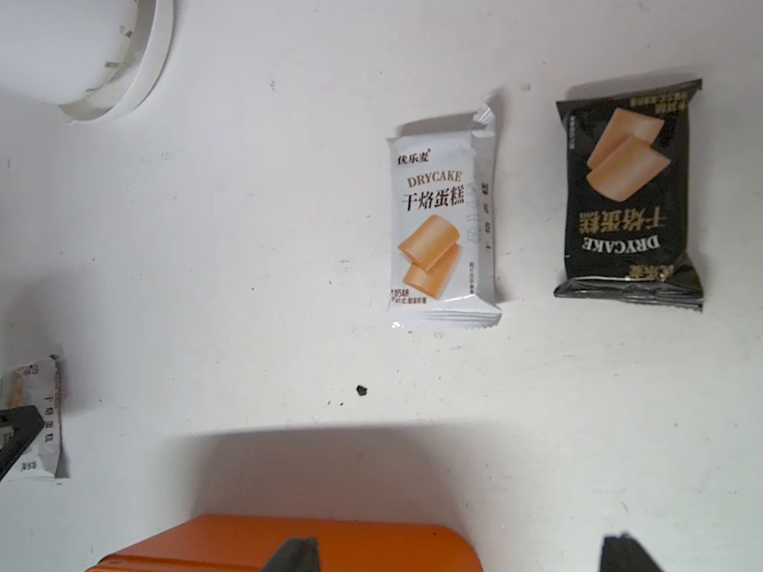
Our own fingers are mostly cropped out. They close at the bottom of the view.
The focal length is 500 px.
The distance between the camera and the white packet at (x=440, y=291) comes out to 8.5 inches.
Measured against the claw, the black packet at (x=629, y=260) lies right.
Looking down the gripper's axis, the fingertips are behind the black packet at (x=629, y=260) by 4.2 inches.
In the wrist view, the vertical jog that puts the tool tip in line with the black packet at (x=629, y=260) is 0.4 inches up.
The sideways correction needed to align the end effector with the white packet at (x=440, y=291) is 0.3 inches to the left.
